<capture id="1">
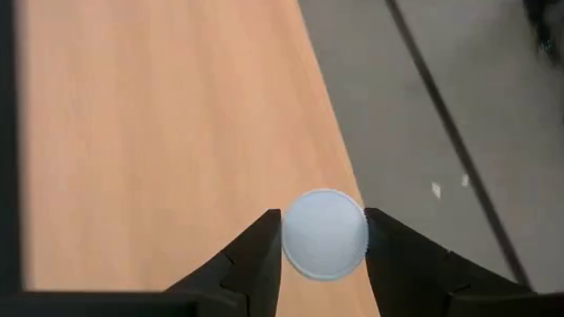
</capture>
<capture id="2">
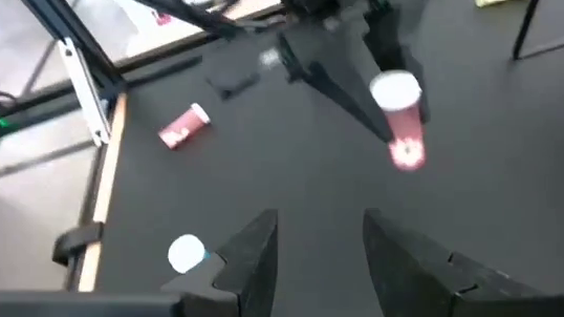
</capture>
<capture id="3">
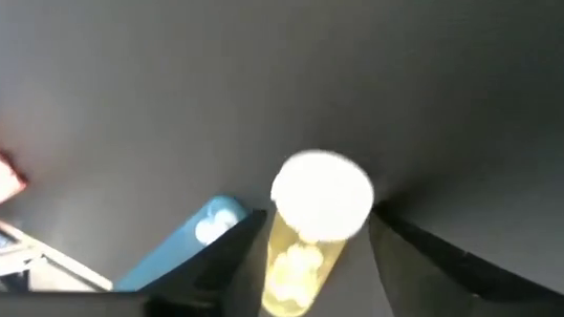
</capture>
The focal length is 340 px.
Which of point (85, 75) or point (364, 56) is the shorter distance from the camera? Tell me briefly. Point (364, 56) is in front.
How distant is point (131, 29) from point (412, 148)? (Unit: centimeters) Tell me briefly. The distance is about 9 cm.
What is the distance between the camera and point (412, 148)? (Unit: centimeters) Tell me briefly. 8 cm, roughly.
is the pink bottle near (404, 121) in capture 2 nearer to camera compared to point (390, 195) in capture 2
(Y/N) Y
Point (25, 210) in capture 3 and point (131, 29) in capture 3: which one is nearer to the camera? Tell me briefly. Point (131, 29) in capture 3 sits closer.
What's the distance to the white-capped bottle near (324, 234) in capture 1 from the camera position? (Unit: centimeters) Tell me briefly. The depth is 10 cm.
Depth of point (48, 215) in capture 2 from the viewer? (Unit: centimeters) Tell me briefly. The depth is 168 cm.
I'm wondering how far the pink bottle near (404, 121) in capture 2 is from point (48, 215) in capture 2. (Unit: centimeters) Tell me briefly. Approximately 194 cm.
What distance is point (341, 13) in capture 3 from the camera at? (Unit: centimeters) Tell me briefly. 7 cm from the camera.
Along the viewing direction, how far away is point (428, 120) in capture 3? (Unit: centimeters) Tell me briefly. 8 cm from the camera.
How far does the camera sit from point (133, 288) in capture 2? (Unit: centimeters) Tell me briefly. Approximately 32 cm.
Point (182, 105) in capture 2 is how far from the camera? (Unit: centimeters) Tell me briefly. I'd estimate 49 cm.
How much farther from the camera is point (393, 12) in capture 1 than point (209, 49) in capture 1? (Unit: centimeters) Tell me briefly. Estimated 158 cm.
